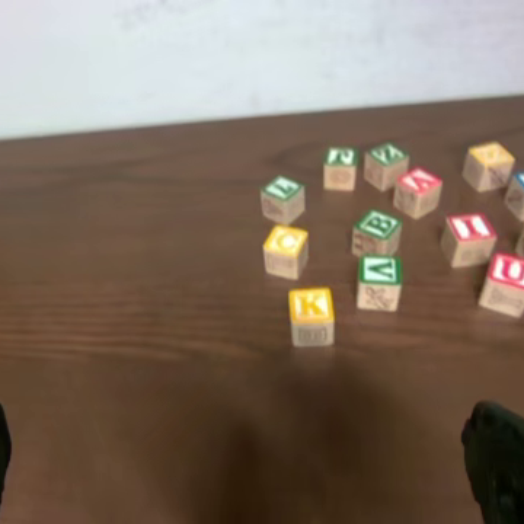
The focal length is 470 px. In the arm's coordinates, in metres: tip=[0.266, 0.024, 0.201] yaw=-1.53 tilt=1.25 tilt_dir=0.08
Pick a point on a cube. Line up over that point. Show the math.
Cube: pixel (511, 281)
Going straight down, the gripper lands: below the picture
Error right in the picture: about 0.179 m
Error up in the picture: about 0.183 m
Picture right, in the arm's axes = (cos(yaw), sin(yaw)) = (cos(-1.53), sin(-1.53)) = (0.041, -0.999)
Picture up, in the arm's axes = (-sin(yaw), cos(yaw)) = (0.999, 0.041)
Move = error right * picture right + error up * picture up = 0.179 * (0.041, -0.999) + 0.183 * (0.999, 0.041) = (0.190, -0.171) m
Goal = tip + move = (0.266, 0.024) + (0.190, -0.171) = (0.456, -0.147) m
Length of the move = sqrt(0.190^2 + (-0.171)^2) = 0.256 m
Lined up already (within 0.02 m)? 0.256 >= 0.02, so no
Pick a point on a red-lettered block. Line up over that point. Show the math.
Red-lettered block: pixel (418, 191)
Going straight down, the gripper lands: below the picture
Error right in the picture: about 0.143 m
Error up in the picture: about 0.293 m
Picture right, in the arm's axes = (cos(yaw), sin(yaw)) = (cos(-1.53), sin(-1.53)) = (0.041, -0.999)
Picture up, in the arm's axes = (-sin(yaw), cos(yaw)) = (0.999, 0.041)
Move = error right * picture right + error up * picture up = 0.143 * (0.041, -0.999) + 0.293 * (0.999, 0.041) = (0.299, -0.131) m
Goal = tip + move = (0.266, 0.024) + (0.299, -0.131) = (0.565, -0.107) m
Length of the move = sqrt(0.299^2 + (-0.131)^2) = 0.326 m
Lined up already (within 0.02 m)? 0.326 >= 0.02, so no
